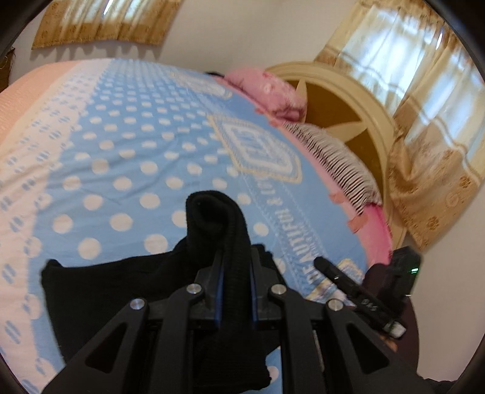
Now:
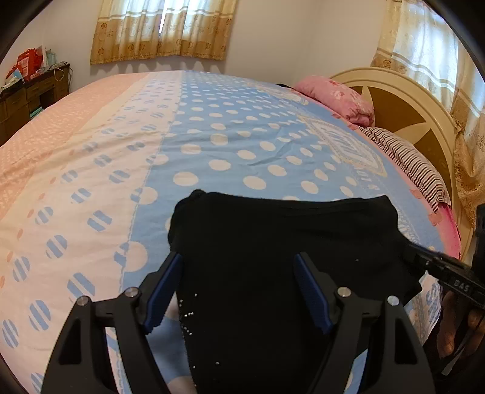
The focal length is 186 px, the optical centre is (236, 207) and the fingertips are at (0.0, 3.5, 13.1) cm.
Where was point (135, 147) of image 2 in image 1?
[28, 186]
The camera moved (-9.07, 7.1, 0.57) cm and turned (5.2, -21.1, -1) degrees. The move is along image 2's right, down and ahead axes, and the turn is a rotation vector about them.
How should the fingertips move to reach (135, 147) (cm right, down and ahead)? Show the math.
Same point in image 1: (28, 186)
Lens distortion: noticeable, but triangulation still works here
Without the rotation = (28, 186) rotated by (-5.2, 21.1, 1) degrees = (142, 204)
Disparity in y = 204 - 147 = 57 px
Pixels from centre = 204 - 207 = -3 px
Depth = (focal length * move down - pixels from centre * move ahead) / disparity = (186 * 7.1 - (-3) * 0.57) / 57 = (1320.6 - (-1.71)) / 57 = 1322.31 / 57 = 23.2 cm
Right of the camera: about -14.7 cm
Down from the camera: about -8.7 cm
Offset = (right, down, depth) - fingertips = (-14.7, -8.7, 23.2) - (0.0, 3.5, 13.1) = (-14.7, -12.2, 10.1) cm
If I closed now, would that point be between the fingertips? no
